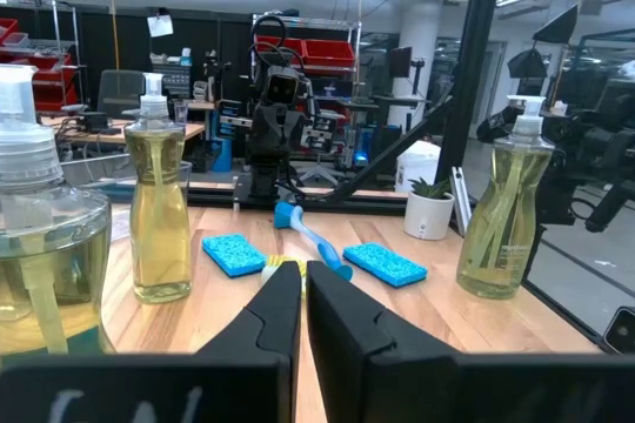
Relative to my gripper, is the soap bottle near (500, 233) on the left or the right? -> Right.
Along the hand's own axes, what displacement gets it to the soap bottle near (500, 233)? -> 10.7 inches right; 4.9 inches down; 13.1 inches forward.
